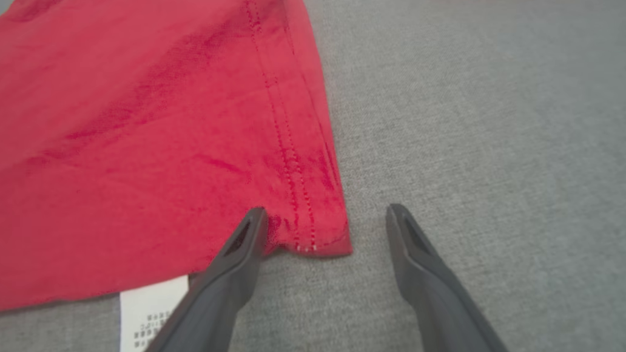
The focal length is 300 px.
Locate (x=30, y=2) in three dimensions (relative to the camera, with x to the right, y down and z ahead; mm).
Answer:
(-253, -156, 269)

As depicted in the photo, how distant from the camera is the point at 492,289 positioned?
0.085m

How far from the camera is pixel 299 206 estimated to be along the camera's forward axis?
4.11 inches

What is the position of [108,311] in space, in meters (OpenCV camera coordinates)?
(-0.069, 0.046, 0.099)

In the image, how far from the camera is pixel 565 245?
0.087 meters

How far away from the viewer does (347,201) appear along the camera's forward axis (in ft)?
0.346

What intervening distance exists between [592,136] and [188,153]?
0.156m

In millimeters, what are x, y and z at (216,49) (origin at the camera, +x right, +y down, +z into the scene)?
(-51, -66, 162)

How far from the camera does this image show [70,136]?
0.140 metres

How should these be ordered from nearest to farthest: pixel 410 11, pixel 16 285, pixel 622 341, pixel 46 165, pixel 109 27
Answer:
pixel 622 341, pixel 16 285, pixel 46 165, pixel 410 11, pixel 109 27

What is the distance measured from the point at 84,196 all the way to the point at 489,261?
15.2 cm

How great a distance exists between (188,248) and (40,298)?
0.182 ft

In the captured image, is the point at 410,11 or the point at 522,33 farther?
the point at 410,11

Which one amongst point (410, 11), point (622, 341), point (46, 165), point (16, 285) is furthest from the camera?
point (410, 11)

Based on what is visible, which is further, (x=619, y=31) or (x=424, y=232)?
(x=619, y=31)

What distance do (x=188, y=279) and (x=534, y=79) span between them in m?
0.156

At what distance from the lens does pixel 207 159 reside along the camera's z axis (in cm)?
12.6

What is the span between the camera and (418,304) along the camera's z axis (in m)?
0.075

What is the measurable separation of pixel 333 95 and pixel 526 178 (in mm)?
81

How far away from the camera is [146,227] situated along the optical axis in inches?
4.46

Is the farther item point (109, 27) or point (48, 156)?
point (109, 27)

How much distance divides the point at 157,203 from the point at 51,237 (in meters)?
0.041

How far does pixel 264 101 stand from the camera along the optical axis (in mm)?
133
